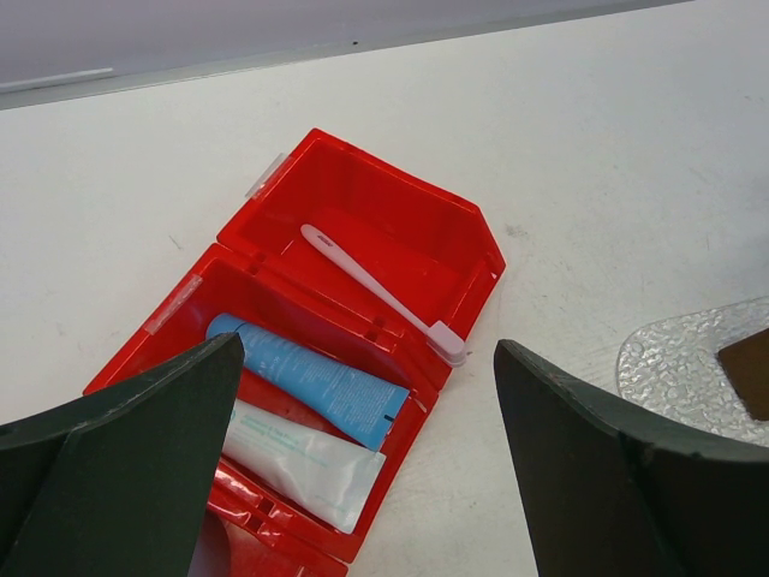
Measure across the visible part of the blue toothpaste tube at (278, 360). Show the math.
Actual size ≈ 14.4 cm
Edges: (211, 324), (392, 421)
Size in pixels = sqrt((392 - 211)^2 + (421 - 324)^2) = 205 px
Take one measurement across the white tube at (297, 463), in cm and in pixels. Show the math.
Actual size ≈ 4.1 cm
Edges: (286, 495), (310, 429)
Size in pixels = sqrt((310 - 286)^2 + (495 - 429)^2) = 70 px
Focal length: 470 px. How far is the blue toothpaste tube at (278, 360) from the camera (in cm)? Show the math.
Distance from the camera = focal length * actual size / size in pixels = 470 * 14.4 / 205 = 33.0 cm
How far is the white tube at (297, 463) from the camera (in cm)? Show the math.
Distance from the camera = focal length * actual size / size in pixels = 470 * 4.1 / 70 = 27.5 cm
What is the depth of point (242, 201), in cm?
41.8
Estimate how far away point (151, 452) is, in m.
0.094
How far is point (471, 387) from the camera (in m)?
0.360
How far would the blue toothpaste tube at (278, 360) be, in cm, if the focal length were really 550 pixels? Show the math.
Distance from the camera = focal length * actual size / size in pixels = 550 * 14.4 / 205 = 38.6 cm
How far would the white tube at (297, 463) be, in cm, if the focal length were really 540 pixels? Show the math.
Distance from the camera = focal length * actual size / size in pixels = 540 * 4.1 / 70 = 31.6 cm
